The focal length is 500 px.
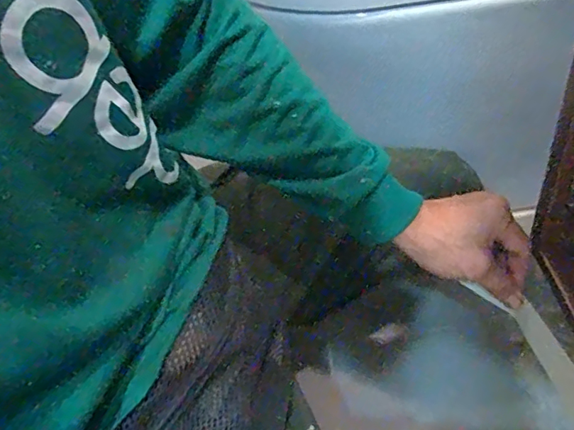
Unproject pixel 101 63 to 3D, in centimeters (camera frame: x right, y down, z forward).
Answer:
(-10.2, -8.5, 29.0)

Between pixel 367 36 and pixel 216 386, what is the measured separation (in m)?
0.37

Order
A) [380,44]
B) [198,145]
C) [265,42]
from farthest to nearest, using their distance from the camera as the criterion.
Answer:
[380,44] → [198,145] → [265,42]

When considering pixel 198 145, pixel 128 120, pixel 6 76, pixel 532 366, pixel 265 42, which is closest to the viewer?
pixel 6 76

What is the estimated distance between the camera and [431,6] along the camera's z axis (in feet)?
1.58

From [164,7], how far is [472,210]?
26.7 cm

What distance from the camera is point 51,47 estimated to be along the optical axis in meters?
0.27

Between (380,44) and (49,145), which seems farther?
(380,44)

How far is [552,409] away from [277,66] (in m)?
0.52

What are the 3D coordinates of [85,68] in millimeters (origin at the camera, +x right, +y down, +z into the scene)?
(-107, -80, 283)

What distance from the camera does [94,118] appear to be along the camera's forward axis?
298 millimetres

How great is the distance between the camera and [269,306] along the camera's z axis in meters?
0.67

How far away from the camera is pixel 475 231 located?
380 millimetres

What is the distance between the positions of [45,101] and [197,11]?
11.7cm

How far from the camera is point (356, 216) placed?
15.54 inches

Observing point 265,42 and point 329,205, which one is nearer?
point 265,42

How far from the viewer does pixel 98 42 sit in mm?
283

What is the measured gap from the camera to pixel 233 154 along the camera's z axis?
39.7cm

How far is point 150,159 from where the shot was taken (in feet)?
1.13

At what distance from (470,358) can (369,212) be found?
0.35 m

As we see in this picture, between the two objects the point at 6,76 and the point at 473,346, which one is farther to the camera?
the point at 473,346

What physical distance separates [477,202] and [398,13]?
0.22 m

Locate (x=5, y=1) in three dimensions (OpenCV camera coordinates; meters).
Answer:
(-0.127, -0.098, 0.242)
